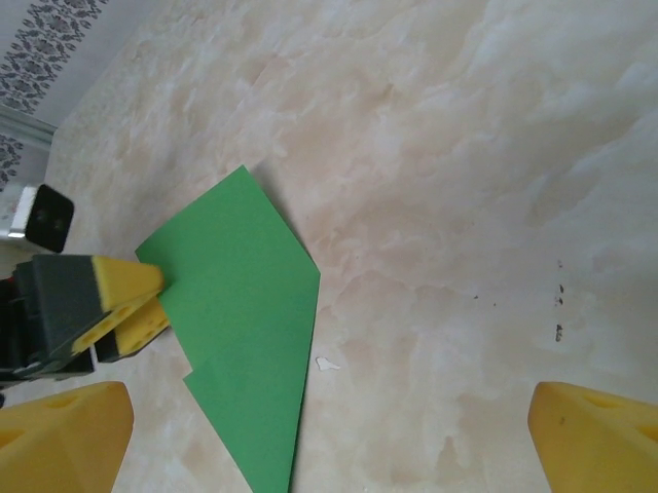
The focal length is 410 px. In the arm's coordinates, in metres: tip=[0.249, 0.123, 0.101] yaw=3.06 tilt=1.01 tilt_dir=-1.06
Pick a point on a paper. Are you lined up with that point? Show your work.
Paper: at (239, 300)
Where the gripper would land if it went straight down: (485, 395)
Error right in the picture ~ -0.132 m
Error up in the picture ~ 0.053 m
Picture right, in the arm's axes = (cos(yaw), sin(yaw)) = (cos(3.06), sin(3.06)) = (-0.997, 0.082)
Picture up, in the arm's axes = (-sin(yaw), cos(yaw)) = (-0.082, -0.997)
Move = error right * picture right + error up * picture up = -0.132 * (-0.997, 0.082) + 0.053 * (-0.082, -0.997) = (0.127, -0.064) m
Goal = tip + move = (0.249, 0.123) + (0.127, -0.064) = (0.376, 0.059) m
Length of the move = sqrt(0.127**2 + (-0.064)**2) = 0.142 m
Lined up (within 0.02 m)? 0.142 >= 0.02, so no
